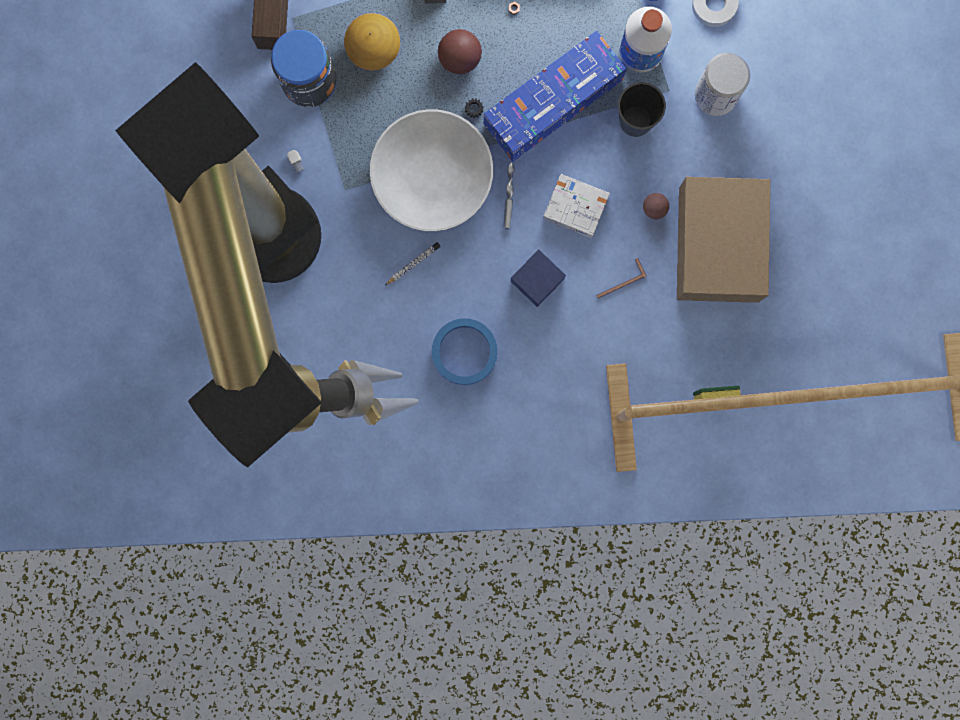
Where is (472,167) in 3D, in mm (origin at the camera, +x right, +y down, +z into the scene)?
(-11, -290, 2401)

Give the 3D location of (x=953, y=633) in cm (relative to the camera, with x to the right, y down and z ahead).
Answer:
(95.6, 55.2, 321.9)

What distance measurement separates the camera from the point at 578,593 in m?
3.230

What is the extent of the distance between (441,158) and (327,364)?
35.6 centimetres

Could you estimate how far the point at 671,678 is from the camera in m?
3.215

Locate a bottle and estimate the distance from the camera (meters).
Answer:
(645, 39), 2.294 meters

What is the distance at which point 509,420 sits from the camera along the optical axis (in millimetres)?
2383

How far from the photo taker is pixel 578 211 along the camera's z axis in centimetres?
238.0

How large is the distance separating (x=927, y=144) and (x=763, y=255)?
334 mm

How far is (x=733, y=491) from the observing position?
237.3cm

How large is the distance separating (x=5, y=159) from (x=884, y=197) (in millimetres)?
1333

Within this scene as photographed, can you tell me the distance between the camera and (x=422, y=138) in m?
2.408

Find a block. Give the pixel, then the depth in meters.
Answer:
(537,278), 2.357 meters

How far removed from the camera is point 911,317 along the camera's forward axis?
2393 millimetres

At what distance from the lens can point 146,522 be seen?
7.787ft

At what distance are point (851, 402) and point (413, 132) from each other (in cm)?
77.1

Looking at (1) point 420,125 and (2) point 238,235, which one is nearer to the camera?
(2) point 238,235

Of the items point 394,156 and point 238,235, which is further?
point 394,156

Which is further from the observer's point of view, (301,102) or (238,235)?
(301,102)
